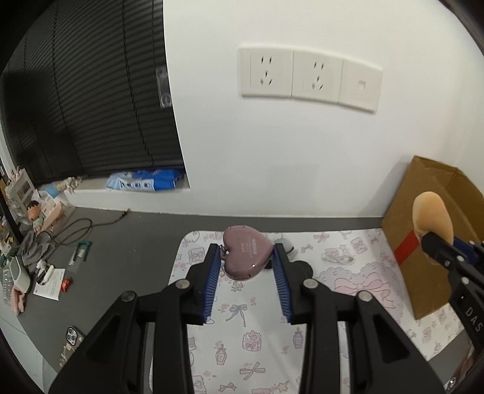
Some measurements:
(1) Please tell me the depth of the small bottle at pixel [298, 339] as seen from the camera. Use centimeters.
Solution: Roughly 24.6 cm.
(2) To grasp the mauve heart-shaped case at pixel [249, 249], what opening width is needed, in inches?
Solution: 1.1 in or so.
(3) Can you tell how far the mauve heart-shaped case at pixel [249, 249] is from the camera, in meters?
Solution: Depth: 0.113 m.
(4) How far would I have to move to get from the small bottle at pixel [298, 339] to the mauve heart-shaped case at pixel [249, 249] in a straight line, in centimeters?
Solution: That's roughly 26.3 cm.
